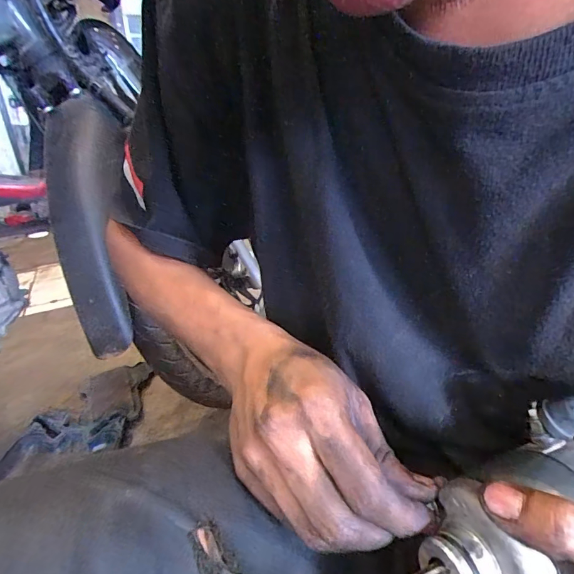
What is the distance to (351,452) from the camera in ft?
0.600

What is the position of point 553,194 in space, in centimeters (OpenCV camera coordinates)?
(9.9, -3.4, 15.2)

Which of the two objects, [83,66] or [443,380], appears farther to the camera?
[83,66]

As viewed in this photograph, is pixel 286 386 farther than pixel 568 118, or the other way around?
pixel 286 386

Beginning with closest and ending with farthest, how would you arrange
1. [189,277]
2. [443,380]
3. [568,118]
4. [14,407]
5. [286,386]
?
[568,118]
[286,386]
[443,380]
[189,277]
[14,407]

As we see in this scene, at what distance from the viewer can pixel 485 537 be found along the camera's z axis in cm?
17.1

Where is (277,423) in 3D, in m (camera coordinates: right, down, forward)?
(-0.005, 0.065, 0.193)

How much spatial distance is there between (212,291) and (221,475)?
13.0 cm

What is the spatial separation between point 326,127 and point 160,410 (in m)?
0.812

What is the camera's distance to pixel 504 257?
0.179 m

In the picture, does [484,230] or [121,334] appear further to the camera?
[121,334]

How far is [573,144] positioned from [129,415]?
857mm

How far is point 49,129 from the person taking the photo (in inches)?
22.36

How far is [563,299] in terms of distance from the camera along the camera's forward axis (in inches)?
6.89

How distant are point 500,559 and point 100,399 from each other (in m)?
0.897

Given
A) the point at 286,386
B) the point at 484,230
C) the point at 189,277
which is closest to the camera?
the point at 484,230

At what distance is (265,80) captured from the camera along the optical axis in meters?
0.215

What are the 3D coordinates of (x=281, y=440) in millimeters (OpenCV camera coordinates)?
(-2, 72, 191)

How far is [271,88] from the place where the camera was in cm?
21.5

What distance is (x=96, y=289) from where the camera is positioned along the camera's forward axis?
54.2 cm

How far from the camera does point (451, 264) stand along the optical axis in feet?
0.651

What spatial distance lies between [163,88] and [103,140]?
0.354m

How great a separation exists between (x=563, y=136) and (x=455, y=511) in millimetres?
162
